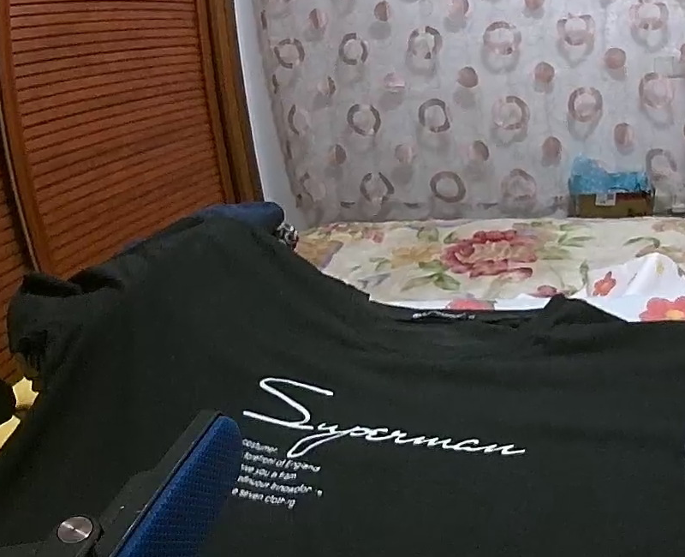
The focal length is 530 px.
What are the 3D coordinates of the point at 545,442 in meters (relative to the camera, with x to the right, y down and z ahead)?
(0.119, 0.102, 0.296)

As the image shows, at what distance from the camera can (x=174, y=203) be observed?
1.321 metres

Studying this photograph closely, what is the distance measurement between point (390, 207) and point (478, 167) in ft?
1.479

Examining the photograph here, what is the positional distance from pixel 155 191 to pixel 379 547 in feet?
3.813

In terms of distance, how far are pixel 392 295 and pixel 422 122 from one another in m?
1.204

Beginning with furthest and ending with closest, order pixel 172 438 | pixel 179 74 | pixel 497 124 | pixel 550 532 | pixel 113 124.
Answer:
pixel 497 124
pixel 179 74
pixel 113 124
pixel 172 438
pixel 550 532

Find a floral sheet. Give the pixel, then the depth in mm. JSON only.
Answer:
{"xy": [494, 256], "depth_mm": 1302}

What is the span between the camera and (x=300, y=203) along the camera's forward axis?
101.64 inches

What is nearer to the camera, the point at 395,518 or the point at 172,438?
the point at 395,518

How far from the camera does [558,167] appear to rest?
2.003m

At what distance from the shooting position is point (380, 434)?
13.44 inches

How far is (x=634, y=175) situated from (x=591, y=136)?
0.780 ft

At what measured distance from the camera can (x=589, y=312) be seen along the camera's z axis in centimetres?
40.7

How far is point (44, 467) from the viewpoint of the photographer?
0.336 m

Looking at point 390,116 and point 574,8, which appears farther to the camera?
point 390,116

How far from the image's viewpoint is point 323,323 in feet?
1.518

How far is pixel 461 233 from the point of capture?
151.1 centimetres

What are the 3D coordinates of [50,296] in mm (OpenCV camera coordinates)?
(-283, 18, 452)
